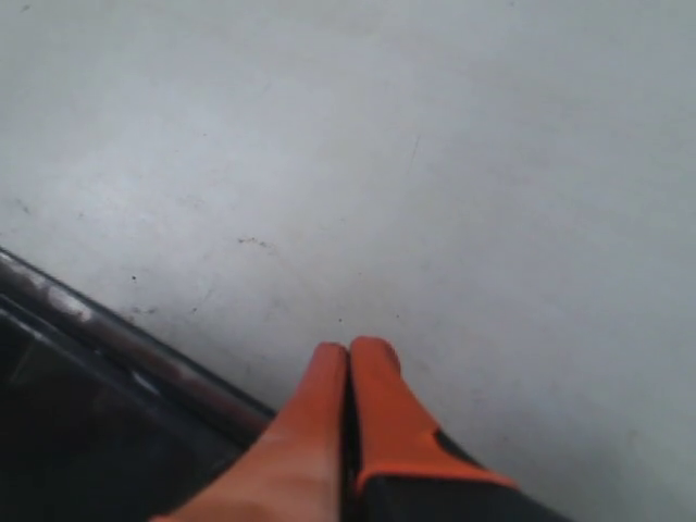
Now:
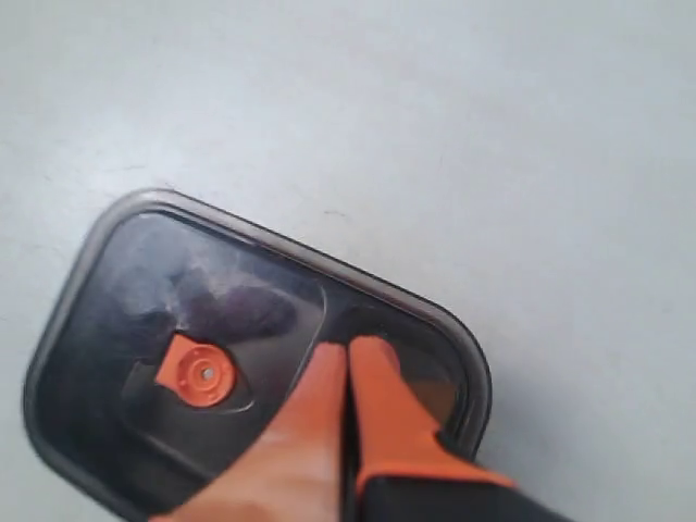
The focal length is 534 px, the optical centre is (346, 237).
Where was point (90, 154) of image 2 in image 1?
out of view
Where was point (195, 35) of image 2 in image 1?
out of view
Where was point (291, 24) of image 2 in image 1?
out of view
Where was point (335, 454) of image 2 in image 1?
on the gripper
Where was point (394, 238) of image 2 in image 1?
[351, 258]
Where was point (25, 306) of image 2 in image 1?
out of view
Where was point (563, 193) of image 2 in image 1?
[634, 174]
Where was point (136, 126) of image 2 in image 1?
out of view
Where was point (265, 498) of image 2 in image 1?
on the gripper
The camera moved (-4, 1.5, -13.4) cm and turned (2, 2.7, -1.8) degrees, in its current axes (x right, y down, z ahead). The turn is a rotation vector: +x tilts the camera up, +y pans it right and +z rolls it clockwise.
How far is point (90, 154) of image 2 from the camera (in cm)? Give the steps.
Match in image 1: out of view, so can't triangulate
Estimated depth ≈ 41.0 cm
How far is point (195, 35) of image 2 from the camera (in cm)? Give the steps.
Match in image 1: out of view, so can't triangulate
Estimated depth ≈ 42.3 cm
